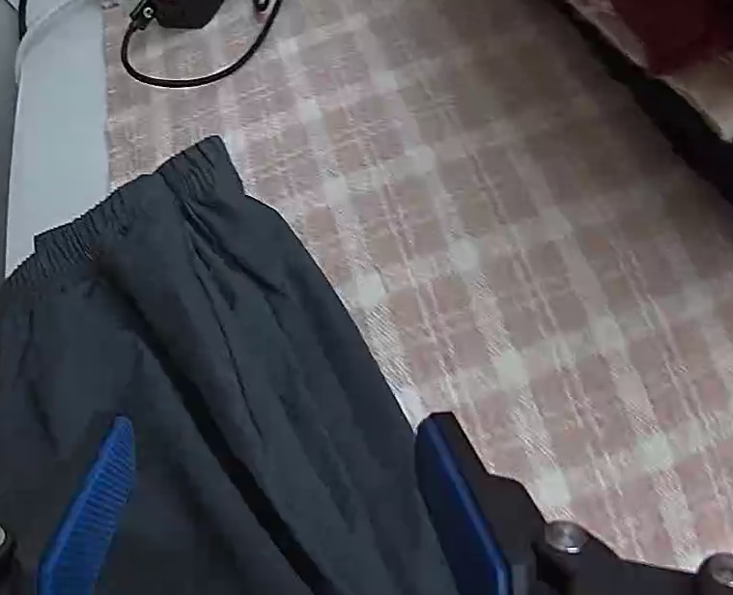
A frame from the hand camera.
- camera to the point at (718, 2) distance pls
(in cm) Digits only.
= 12
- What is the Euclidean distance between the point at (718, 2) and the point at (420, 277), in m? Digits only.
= 0.14
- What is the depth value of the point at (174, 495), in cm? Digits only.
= 18
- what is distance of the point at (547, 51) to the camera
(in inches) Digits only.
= 9
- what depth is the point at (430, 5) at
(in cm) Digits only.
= 26
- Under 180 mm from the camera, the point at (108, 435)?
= Yes.
